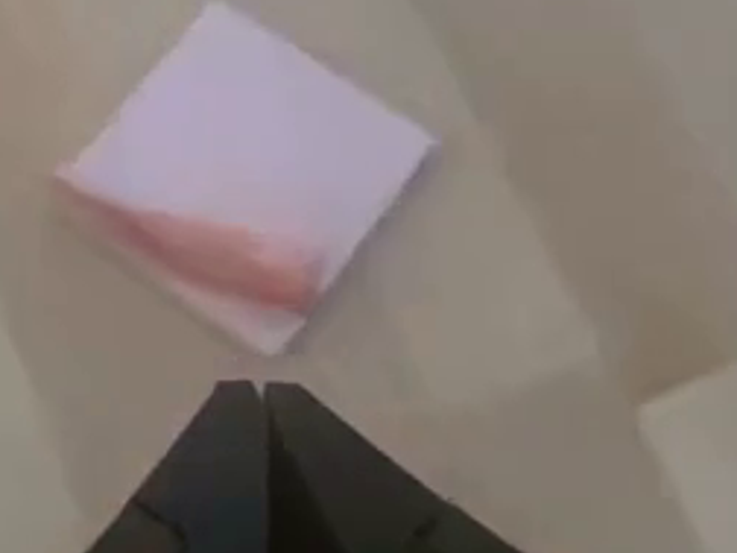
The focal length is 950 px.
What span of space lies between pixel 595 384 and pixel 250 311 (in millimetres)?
91

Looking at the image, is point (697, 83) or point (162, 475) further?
point (697, 83)

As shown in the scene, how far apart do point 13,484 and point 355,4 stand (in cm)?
16.5

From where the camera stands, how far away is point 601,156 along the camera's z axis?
27.4 centimetres

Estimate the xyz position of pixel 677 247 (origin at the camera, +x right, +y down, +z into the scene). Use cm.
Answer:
(7.8, -0.8, 27.2)

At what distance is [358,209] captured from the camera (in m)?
0.257

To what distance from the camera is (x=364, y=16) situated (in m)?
0.276

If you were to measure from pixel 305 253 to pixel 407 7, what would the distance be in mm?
80

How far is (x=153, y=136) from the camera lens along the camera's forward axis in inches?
10.00

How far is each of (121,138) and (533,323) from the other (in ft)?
0.396

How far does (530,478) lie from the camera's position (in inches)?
10.15

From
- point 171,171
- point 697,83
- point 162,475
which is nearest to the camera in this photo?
point 162,475

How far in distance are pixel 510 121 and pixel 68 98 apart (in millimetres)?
124

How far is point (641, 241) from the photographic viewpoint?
271 millimetres

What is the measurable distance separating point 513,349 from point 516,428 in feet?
0.067

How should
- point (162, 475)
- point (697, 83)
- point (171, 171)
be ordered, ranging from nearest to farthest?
point (162, 475)
point (171, 171)
point (697, 83)

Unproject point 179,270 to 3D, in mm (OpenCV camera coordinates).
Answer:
(-52, -2, 257)

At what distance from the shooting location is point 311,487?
7.7 cm

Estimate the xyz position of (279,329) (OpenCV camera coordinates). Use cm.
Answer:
(-2.5, 1.4, 25.6)

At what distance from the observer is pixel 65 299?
0.833 feet

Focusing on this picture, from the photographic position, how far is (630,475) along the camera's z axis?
0.855 ft

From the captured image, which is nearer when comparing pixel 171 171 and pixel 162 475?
pixel 162 475
